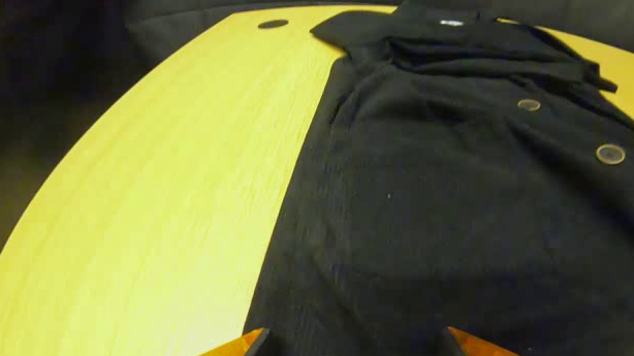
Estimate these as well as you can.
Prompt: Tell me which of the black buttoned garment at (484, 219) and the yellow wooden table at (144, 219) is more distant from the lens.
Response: The yellow wooden table

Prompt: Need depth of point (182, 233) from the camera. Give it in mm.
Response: 211 mm

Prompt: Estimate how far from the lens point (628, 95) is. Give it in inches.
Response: 11.9 in

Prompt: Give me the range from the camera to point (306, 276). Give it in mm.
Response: 176 mm

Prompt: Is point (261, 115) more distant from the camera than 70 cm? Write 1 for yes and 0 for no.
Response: 0

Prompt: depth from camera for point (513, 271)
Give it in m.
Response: 0.155 m

